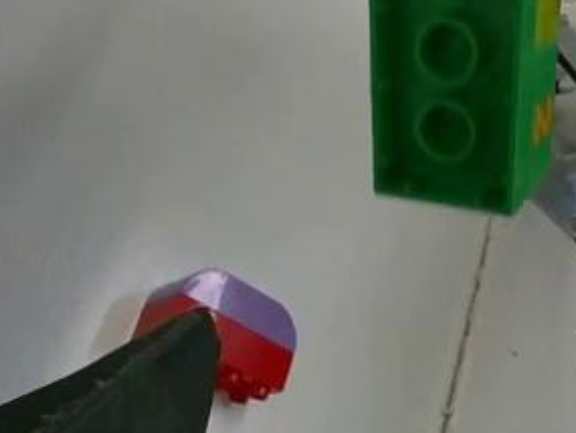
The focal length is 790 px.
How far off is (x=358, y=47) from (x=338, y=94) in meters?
0.043

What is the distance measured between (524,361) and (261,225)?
8.48 inches

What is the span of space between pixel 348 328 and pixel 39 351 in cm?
16.3

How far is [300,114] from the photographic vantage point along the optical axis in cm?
45.7

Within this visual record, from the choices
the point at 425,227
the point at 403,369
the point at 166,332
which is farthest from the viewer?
the point at 425,227

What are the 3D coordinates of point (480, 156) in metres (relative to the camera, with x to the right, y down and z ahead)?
(0.039, -0.012, 0.159)

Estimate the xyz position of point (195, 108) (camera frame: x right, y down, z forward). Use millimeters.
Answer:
(-45, -54, 415)

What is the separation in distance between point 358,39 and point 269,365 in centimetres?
23.6

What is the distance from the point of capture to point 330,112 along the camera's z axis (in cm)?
47.3

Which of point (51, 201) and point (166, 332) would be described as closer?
point (166, 332)

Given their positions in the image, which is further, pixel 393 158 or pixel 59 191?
pixel 59 191

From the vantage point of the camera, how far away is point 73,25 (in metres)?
0.388

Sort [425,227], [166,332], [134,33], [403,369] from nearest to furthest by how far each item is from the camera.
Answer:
[166,332]
[134,33]
[403,369]
[425,227]

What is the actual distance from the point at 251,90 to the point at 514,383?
9.80 inches

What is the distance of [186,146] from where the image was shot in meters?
0.406

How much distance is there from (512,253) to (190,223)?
0.249 metres

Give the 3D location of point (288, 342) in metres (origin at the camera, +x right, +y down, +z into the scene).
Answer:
(0.001, 0.058, 0.370)

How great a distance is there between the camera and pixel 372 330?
44.5 cm

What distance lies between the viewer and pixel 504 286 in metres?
0.522

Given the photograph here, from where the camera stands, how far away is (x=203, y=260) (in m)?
0.393

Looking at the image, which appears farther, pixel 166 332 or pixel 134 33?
pixel 134 33

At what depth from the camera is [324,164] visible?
1.501 ft

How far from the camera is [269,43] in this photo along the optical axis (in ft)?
1.504
